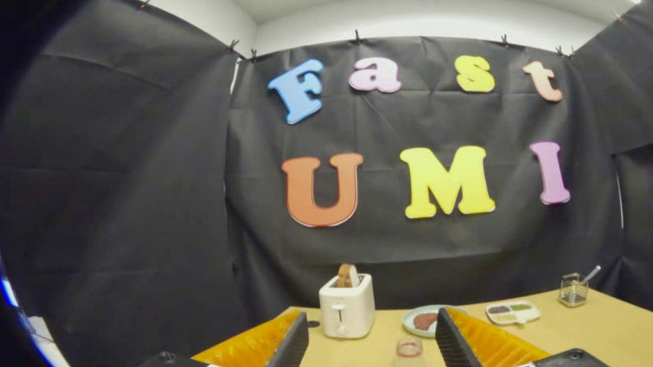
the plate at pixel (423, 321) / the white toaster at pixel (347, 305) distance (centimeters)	23
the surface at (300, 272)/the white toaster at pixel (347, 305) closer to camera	white toaster at pixel (347, 305)
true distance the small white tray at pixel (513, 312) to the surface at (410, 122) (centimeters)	88
